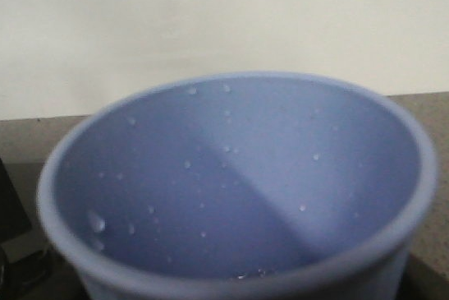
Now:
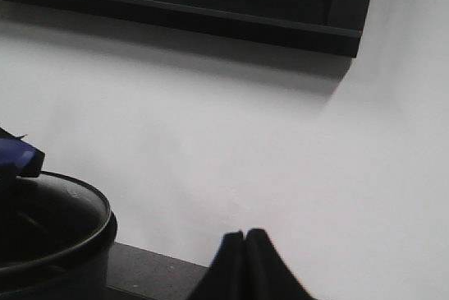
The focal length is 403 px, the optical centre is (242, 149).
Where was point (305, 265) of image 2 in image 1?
[290, 61]
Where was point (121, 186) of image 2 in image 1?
[0, 33]
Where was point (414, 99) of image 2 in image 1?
out of view
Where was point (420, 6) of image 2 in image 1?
out of view
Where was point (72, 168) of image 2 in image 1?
out of view
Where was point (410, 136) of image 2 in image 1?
out of view
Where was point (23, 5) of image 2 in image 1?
out of view
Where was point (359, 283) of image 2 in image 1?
[369, 60]
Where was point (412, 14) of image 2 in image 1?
out of view
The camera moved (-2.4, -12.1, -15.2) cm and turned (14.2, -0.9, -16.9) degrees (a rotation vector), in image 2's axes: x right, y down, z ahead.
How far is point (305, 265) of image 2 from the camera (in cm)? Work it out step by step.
Match in image 1: (290, 61)
Lens distortion: small
Corrected for the turn = (290, 61) rotated by (-14.2, 0.9, 16.9) degrees = (304, 179)
Parallax in y = 179 - 265 = -86 px
Pixels from centre = 179 - 149 = 30 px
Depth = (focal length × move down - pixels from centre × move ahead) / parallax = (403 × (-12.1) - 30 × (-15.2)) / (-86) = (-4876.3 - (-456)) / (-86) = -4420.3 / (-86) = 51.4 cm
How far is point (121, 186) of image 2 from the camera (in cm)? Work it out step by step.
Match in image 1: (0, 33)
Lens distortion: small
Corrected for the turn = (0, 33) rotated by (-14.2, 0.9, 16.9) degrees = (49, 76)
Parallax in y = 76 - 186 = -110 px
Pixels from centre = 76 - 149 = -73 px
Depth = (focal length × move down - pixels from centre × move ahead) / parallax = (403 × (-12.1) - (-73) × (-15.2)) / (-110) = (-4876.3 - 1109.6) / (-110) = -5985.9 / (-110) = 54.4 cm
